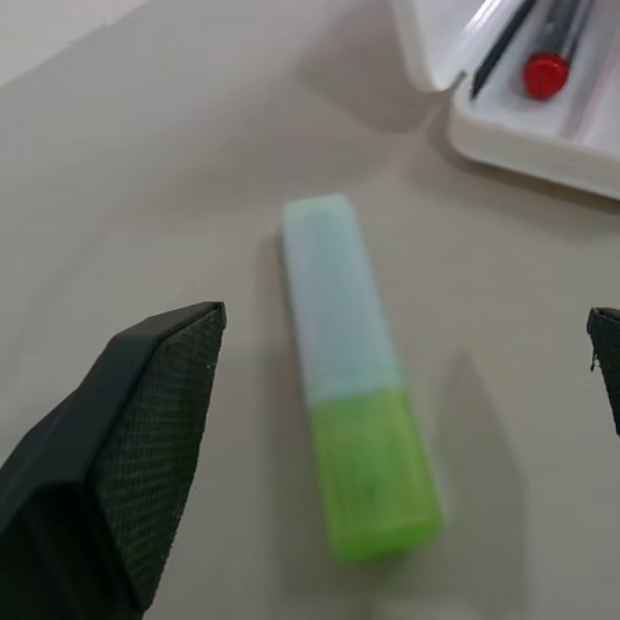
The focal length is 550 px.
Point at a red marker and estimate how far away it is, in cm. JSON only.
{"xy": [548, 65], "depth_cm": 21.8}
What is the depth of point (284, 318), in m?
0.157
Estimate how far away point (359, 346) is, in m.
0.147
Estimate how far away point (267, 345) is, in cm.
15.1
